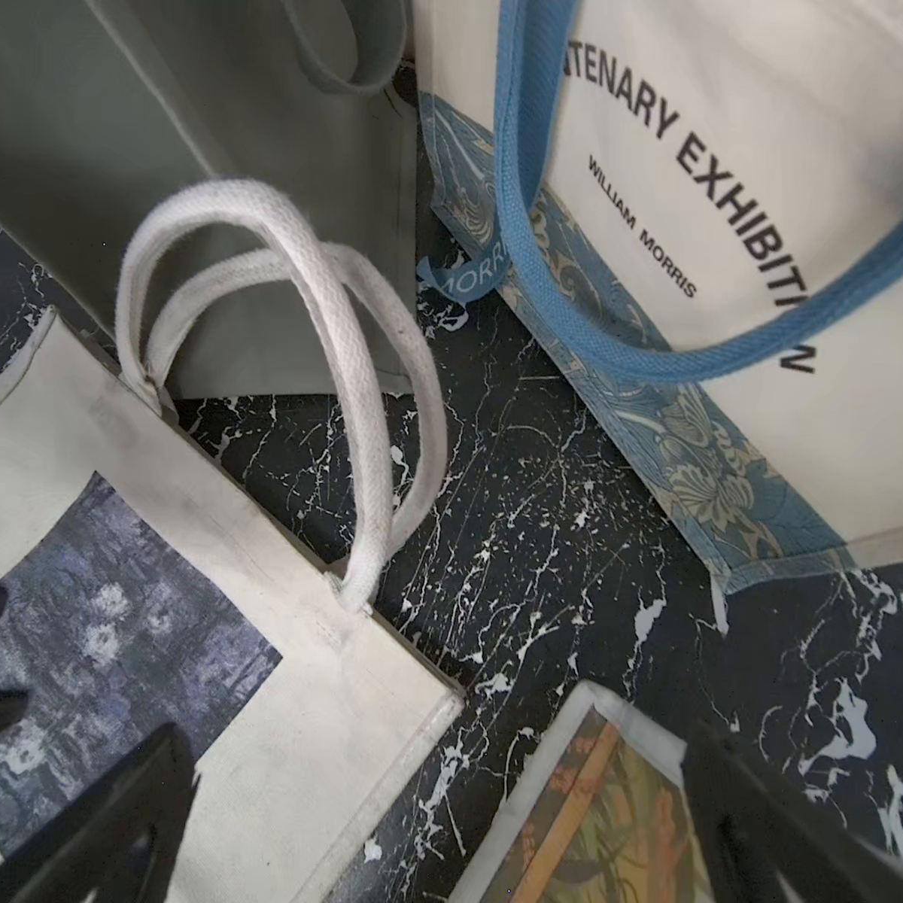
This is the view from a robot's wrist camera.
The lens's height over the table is 32.9 cm.
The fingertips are 22.3 cm off the table.
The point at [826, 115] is 21.6 cm above the table.
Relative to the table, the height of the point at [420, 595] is 0.0 cm.
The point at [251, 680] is 1.5 cm above the table.
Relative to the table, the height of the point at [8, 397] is 2.0 cm.
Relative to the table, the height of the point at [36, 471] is 1.7 cm.
